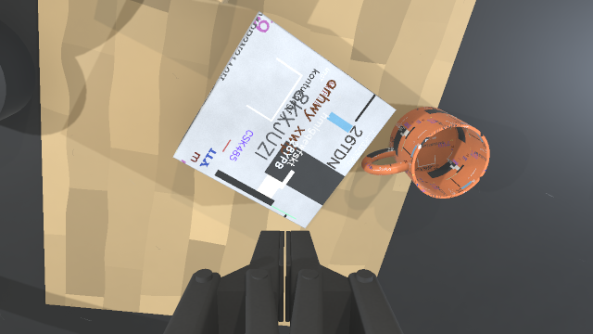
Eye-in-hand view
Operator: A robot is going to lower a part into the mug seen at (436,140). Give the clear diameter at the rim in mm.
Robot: 71 mm.
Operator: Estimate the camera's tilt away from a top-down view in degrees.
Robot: 24°.
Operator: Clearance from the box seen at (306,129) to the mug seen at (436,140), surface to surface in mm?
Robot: 17 mm.
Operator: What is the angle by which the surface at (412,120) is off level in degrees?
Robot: 89°.
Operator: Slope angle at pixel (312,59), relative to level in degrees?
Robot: 0°.
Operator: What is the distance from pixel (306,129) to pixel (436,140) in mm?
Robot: 161 mm.
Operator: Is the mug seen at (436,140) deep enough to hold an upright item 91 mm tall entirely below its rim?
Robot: No.
